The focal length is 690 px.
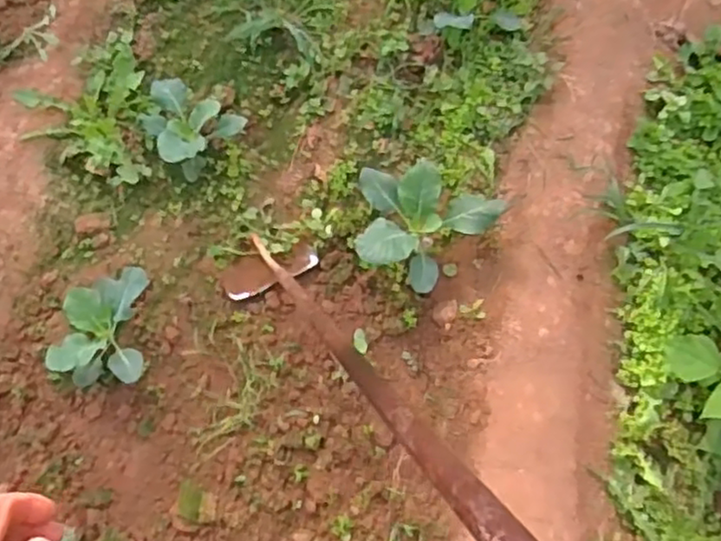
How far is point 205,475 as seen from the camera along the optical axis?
1433mm

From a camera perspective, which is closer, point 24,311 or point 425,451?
point 425,451

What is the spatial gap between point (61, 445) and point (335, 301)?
2.165 feet

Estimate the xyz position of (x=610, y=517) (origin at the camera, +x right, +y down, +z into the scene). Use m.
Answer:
(0.485, 0.480, 1.398)

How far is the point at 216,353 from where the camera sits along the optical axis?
5.010 ft

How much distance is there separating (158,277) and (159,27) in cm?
67.1

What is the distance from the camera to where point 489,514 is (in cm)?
38.2

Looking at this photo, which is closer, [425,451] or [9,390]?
[425,451]

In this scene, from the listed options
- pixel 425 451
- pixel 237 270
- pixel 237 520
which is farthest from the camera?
pixel 237 270

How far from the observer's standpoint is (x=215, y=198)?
64.01 inches

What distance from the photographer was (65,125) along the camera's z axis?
161.4 cm

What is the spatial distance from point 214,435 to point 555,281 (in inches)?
31.65

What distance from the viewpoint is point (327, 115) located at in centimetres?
169.6

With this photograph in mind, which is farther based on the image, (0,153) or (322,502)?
(0,153)

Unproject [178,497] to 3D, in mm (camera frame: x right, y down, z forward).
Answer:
(-371, 460, 1415)

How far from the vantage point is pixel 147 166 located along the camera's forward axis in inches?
63.74

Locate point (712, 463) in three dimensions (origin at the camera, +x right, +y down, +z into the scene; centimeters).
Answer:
(69.9, 38.3, 143.3)

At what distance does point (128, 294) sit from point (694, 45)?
1442mm

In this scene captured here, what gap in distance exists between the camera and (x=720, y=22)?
5.515 feet

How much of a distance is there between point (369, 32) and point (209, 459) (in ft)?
3.564

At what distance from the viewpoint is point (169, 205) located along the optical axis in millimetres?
1618

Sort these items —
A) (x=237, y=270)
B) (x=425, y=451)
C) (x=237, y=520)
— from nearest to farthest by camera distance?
(x=425, y=451), (x=237, y=520), (x=237, y=270)

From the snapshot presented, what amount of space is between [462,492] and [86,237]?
1388 millimetres
